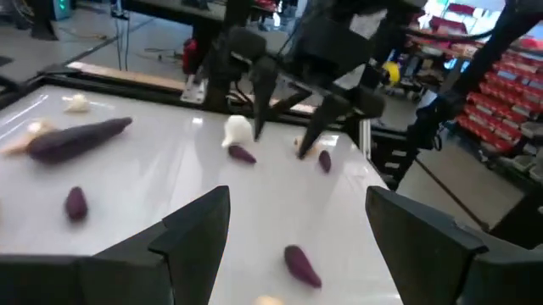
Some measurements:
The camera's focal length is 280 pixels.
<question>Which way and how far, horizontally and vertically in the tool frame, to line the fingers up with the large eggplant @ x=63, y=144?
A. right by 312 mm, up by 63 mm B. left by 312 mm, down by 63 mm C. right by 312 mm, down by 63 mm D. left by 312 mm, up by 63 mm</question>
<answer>B</answer>
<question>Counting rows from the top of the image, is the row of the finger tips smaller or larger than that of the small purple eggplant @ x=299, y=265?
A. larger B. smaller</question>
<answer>B</answer>
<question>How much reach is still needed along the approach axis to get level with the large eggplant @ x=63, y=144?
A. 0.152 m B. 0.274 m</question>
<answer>B</answer>
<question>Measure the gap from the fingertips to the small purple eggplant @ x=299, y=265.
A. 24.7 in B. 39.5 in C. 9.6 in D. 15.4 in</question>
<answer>C</answer>
